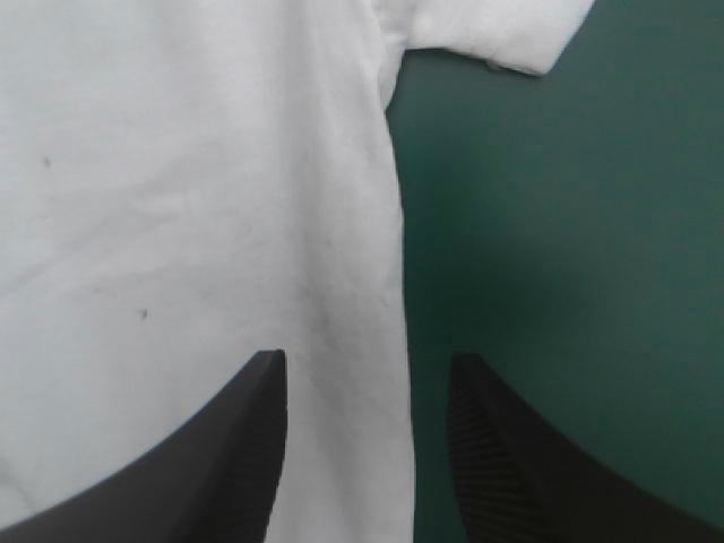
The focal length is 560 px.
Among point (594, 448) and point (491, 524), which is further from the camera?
point (594, 448)

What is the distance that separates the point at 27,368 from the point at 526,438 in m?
0.161

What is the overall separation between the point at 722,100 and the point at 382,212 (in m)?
0.094

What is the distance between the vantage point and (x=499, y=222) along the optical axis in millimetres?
159

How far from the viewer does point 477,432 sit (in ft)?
0.315

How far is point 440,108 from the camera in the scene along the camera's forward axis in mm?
157

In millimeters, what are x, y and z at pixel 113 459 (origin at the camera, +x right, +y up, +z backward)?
(-78, -68, -179)

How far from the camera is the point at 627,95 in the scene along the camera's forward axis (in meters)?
0.151

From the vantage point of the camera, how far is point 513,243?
0.524 feet

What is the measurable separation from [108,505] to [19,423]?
14.3 cm

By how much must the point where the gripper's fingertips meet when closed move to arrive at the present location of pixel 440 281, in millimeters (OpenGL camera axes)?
(22, 22, -42)

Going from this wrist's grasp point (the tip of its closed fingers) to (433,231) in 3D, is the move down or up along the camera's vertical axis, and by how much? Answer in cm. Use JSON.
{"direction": "up", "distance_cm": 3.6}

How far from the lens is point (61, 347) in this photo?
0.580 feet

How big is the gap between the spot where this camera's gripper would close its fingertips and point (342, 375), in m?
0.047

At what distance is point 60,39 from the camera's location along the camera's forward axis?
16.7 centimetres

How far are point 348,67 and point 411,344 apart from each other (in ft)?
0.272

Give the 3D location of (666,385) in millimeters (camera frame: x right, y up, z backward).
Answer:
(87, -39, -159)

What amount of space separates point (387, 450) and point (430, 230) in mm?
68

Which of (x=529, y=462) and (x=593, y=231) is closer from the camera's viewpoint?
(x=529, y=462)

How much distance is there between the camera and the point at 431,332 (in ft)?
0.546

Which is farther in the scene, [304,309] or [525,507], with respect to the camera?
[304,309]

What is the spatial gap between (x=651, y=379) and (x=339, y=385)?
89 mm

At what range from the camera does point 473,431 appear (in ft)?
0.326

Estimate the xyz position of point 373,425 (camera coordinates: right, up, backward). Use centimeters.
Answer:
(0.4, -5.4, -16.9)

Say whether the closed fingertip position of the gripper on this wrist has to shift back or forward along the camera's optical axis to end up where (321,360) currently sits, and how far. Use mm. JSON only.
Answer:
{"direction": "forward", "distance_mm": 46}
